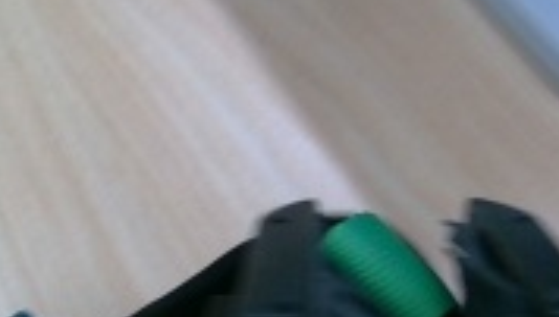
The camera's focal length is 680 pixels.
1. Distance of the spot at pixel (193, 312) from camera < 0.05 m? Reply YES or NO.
NO.
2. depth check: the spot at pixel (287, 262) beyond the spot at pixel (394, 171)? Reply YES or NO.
NO.
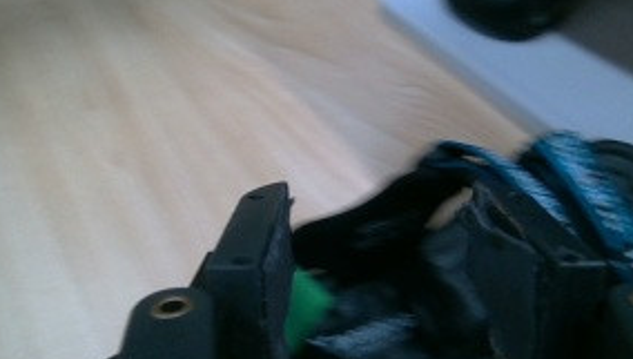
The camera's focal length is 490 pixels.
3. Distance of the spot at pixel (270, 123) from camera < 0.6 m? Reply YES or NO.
YES.
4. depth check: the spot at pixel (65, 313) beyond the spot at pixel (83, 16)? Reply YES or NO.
NO.
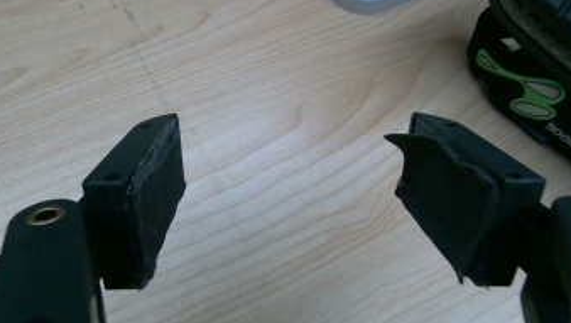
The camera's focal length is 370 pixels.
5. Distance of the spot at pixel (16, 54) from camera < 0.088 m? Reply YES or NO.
NO.
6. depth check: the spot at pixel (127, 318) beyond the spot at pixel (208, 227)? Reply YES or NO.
NO.
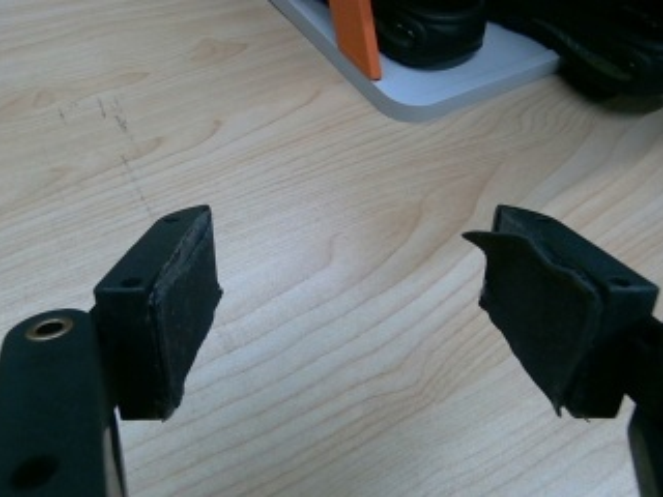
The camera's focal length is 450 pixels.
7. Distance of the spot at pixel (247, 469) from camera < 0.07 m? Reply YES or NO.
NO.
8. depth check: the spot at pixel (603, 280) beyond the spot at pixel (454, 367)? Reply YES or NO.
NO.
